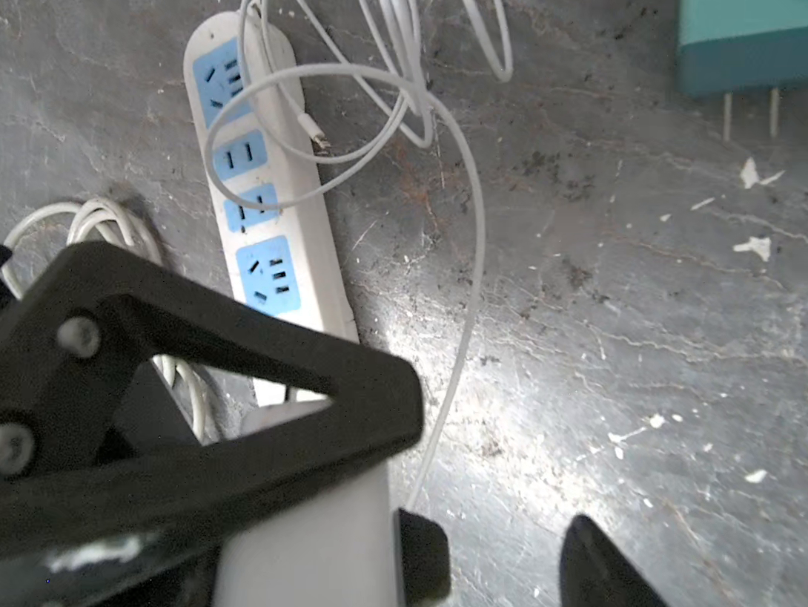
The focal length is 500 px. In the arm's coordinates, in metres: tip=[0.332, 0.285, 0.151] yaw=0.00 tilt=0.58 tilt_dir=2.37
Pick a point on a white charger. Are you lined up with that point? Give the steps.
White charger: at (302, 561)
Spot straight below the gripper: (535, 351)
Offset right in the picture: about -0.010 m
Offset up in the picture: about 0.003 m
Picture right, in the arm's axes = (cos(yaw), sin(yaw)) = (cos(0.00), sin(0.00)) = (1.000, 0.000)
Picture up, in the arm's axes = (-sin(yaw), cos(yaw)) = (0.000, 1.000)
Move = offset right * picture right + offset up * picture up = -0.010 * (1.000, 0.000) + 0.003 * (0.000, 1.000) = (-0.010, 0.003) m
Goal = tip + move = (0.332, 0.285) + (-0.010, 0.003) = (0.322, 0.288) m
Length of the move = sqrt((-0.010)^2 + 0.003^2) = 0.010 m
Lined up (within 0.02 m)? 0.010 < 0.02, so yes
